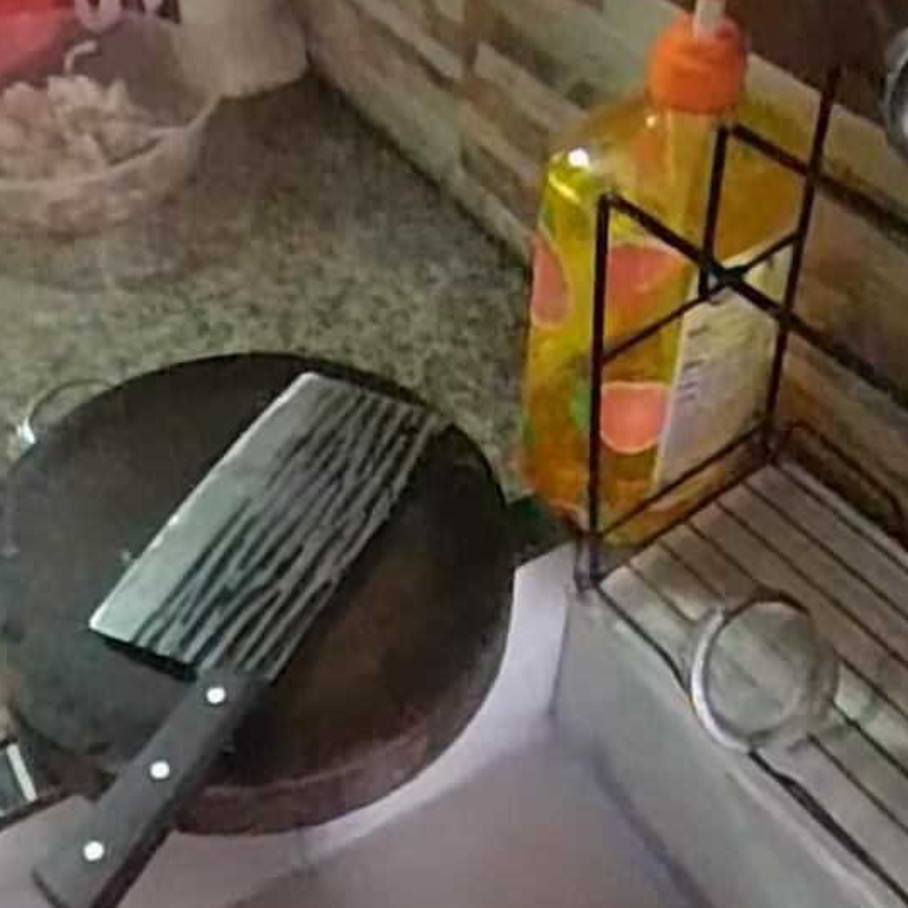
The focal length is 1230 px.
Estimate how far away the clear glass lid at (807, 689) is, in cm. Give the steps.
Edges: (762, 588), (762, 750)
True size ≈ 6.6 cm
Size in pixels = 750 - 588 = 162 px
Distance = focal length · true size / size in pixels = 1230 · 6.6 / 162 = 50.1 cm
